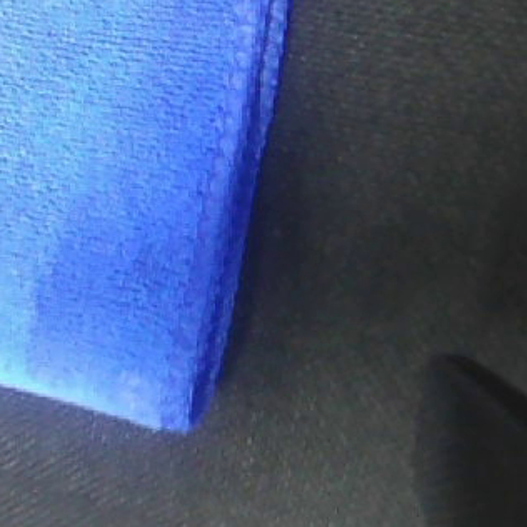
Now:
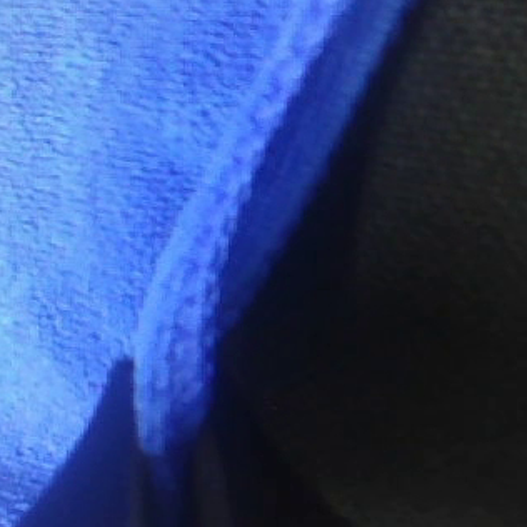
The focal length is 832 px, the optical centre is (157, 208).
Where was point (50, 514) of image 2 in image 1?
on the gripper
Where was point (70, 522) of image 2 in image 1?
on the gripper
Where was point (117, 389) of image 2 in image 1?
on the gripper
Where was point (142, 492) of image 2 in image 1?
on the gripper
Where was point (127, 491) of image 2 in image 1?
on the gripper
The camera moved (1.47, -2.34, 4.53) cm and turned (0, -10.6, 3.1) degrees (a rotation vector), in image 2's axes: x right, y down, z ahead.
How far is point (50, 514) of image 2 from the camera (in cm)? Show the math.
Match in image 1: it moves with the camera, so can't triangulate
Depth by eye: about 7.9 cm
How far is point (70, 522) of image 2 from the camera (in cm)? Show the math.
Match in image 1: it moves with the camera, so can't triangulate
Depth by eye: about 7.8 cm
